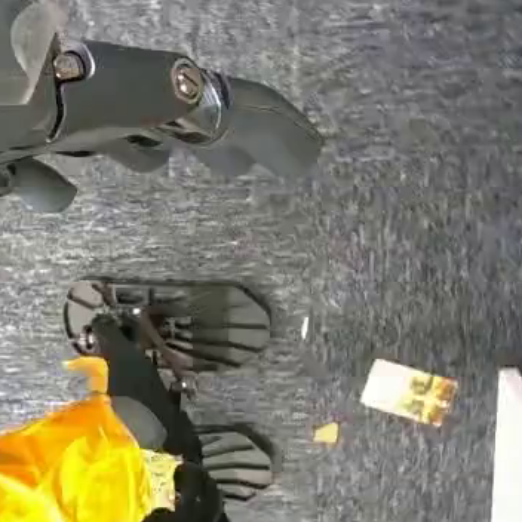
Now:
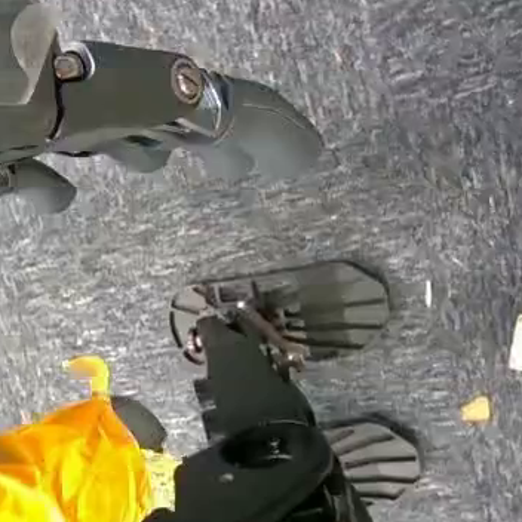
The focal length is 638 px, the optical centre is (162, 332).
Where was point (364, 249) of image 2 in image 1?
[256, 277]
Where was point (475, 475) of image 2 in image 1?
[315, 487]
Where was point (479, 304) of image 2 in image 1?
[346, 344]
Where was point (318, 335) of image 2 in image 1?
[201, 348]
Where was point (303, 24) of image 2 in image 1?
[237, 58]
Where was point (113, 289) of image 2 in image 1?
[10, 268]
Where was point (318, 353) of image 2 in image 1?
[199, 364]
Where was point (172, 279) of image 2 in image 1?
[72, 270]
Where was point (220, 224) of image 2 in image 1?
[126, 227]
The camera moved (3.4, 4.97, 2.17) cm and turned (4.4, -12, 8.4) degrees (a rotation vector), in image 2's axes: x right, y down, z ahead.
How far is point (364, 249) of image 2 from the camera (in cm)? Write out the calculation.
Match in image 1: (256, 277)
Lens distortion: small
With the camera's turn undone = (256, 277) rotated by (-4.4, 12, -8.4) degrees = (392, 301)
Parallax in y = 301 - 249 = 52 px
Pixels from centre = 301 - 332 = -31 px
Depth = (focal length * move down - pixels from centre * move ahead) / parallax = (638 * 4.97 - (-31) * 2.17) / 52 = (3170.86 - (-67.27)) / 52 = 3238.13 / 52 = 62.3 cm
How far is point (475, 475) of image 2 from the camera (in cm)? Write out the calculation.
Match in image 1: (315, 487)
Lens distortion: small
With the camera's turn undone = (315, 487) rotated by (-4.4, 12, -8.4) degrees = (499, 518)
Parallax in y = 518 - 475 = 43 px
Pixels from centre = 518 - 332 = 186 px
Depth = (focal length * move down - pixels from centre * move ahead) / parallax = (638 * 4.97 - 186 * 2.17) / 43 = (3170.86 - 403.62) / 43 = 2767.24 / 43 = 64.4 cm
